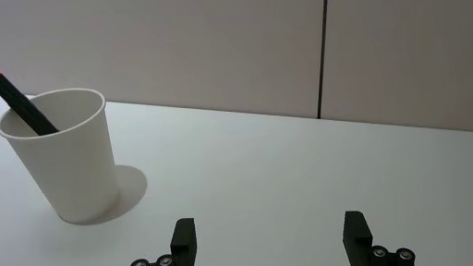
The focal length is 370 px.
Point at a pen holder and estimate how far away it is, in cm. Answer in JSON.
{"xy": [69, 163], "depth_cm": 31.6}
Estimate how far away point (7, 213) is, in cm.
37.7
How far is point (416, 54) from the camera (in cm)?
43.8
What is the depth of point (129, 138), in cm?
48.4
